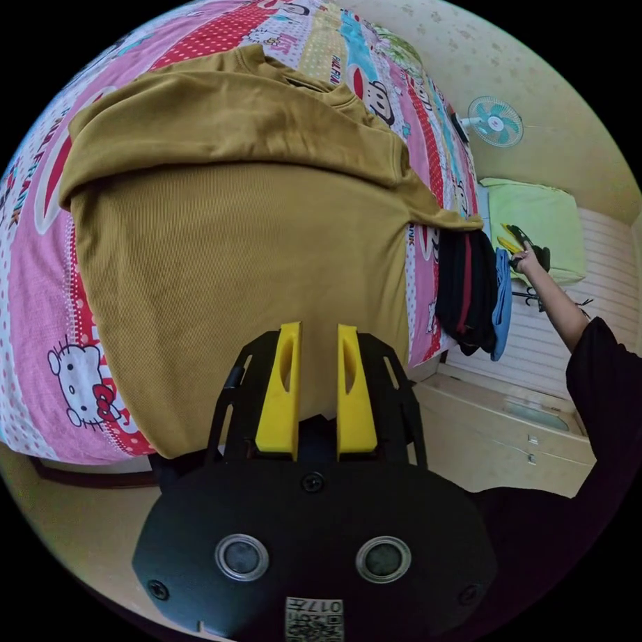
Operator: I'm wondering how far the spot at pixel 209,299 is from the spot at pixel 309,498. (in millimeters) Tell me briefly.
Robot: Around 164 mm, point to point.
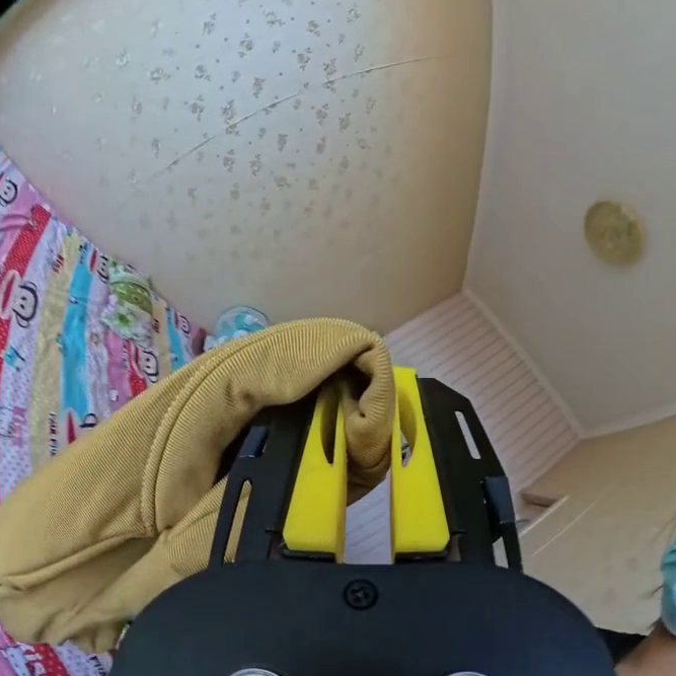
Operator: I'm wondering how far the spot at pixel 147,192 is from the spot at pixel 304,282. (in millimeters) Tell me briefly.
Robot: Around 1155 mm, point to point.
